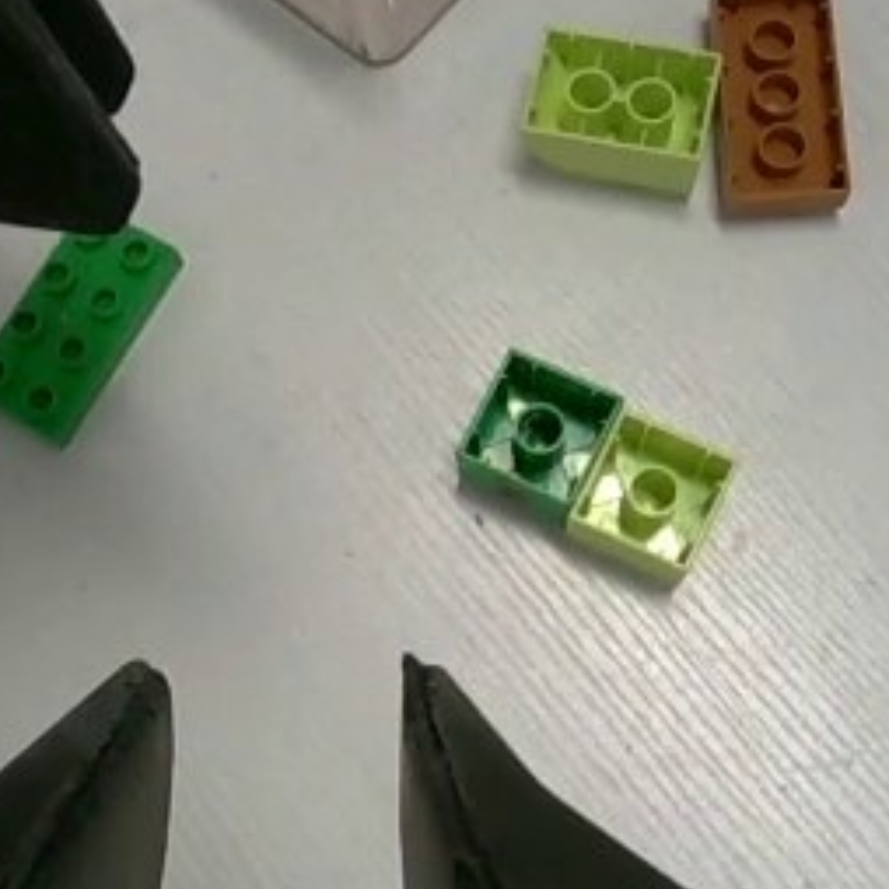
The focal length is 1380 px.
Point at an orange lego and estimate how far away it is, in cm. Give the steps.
Position in the image: (785, 166)
Edge pixels: (717, 105), (839, 94)
Apparent span = √((839 - 717)² + (105 - 94)²) = 122 px
Physical span ≈ 3.3 cm
Depth = focal length · physical span / apparent span = 1380 · 3.3 / 122 = 37.3 cm
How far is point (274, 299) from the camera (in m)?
0.38
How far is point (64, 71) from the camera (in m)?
0.20
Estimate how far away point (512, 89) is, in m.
0.39
